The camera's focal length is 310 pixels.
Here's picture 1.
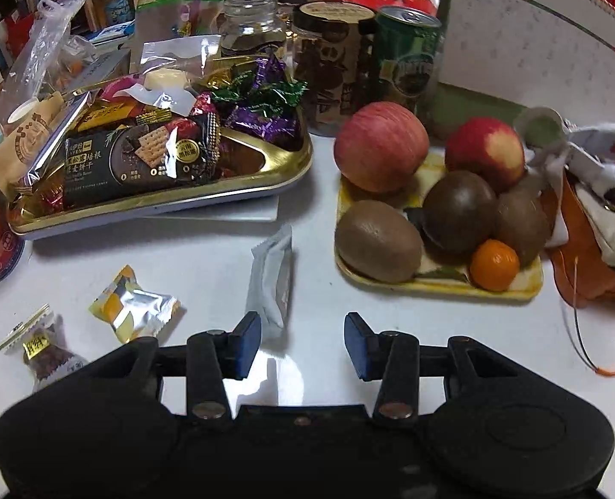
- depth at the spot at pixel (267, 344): 21 centimetres.
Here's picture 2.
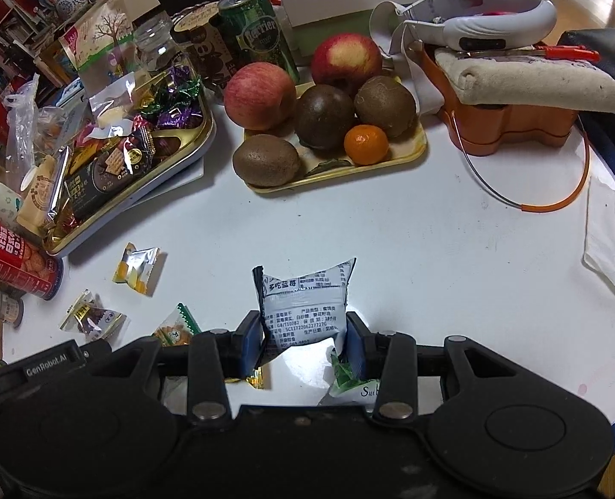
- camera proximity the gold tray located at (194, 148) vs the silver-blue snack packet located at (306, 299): The silver-blue snack packet.
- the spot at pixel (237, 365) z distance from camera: 9 centimetres.
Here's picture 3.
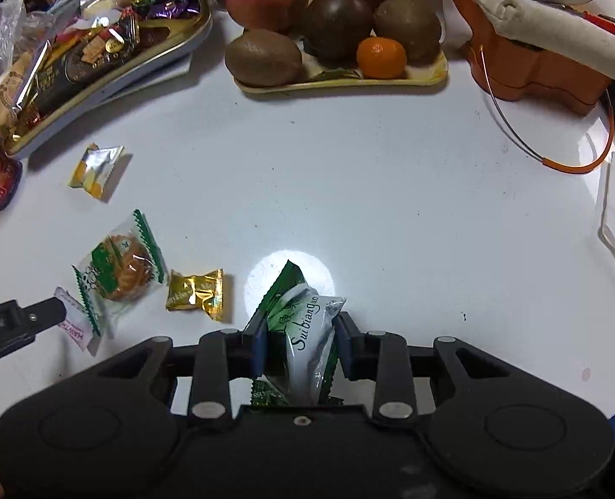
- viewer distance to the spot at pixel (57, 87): 21 centimetres.
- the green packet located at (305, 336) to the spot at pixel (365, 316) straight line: 8 centimetres.
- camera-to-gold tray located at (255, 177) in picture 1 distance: 22 centimetres.
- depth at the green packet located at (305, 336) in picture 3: 12 centimetres.
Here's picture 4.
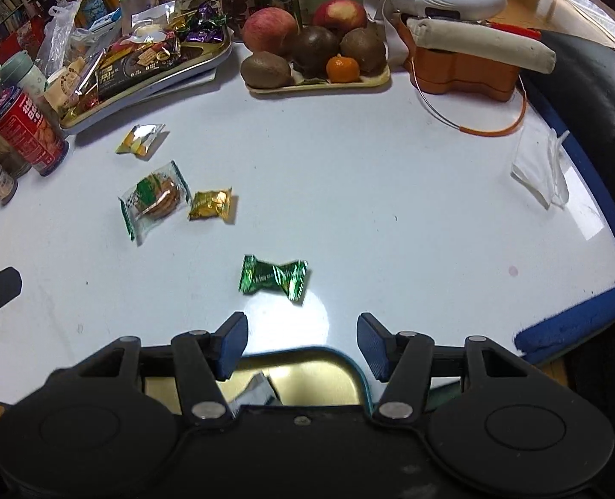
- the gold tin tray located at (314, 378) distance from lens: 23 centimetres.
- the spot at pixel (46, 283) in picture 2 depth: 34 centimetres.
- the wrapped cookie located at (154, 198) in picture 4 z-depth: 30 centimetres.
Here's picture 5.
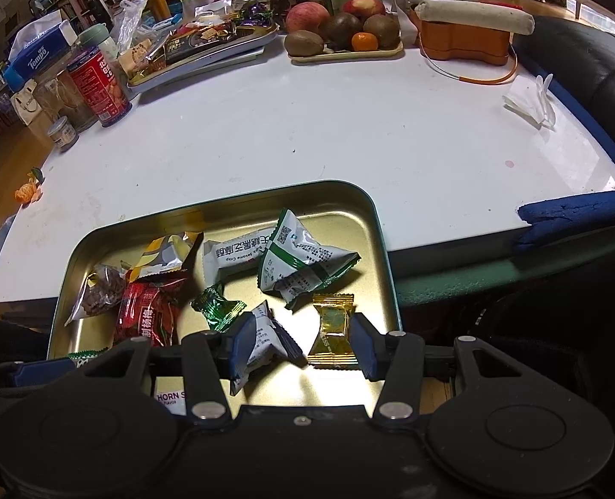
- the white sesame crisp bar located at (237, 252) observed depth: 25 centimetres.
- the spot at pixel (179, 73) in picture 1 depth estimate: 24 centimetres.
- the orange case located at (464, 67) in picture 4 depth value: 31 centimetres.
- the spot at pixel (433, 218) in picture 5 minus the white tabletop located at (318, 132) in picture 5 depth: -9 centimetres.
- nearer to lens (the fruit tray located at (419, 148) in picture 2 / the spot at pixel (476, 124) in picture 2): The spot at pixel (476, 124) in picture 2.
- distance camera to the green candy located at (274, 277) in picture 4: 26 centimetres.
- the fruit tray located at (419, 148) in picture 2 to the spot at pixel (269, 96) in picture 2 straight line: 15 centimetres.
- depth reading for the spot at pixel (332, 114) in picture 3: 24 centimetres.
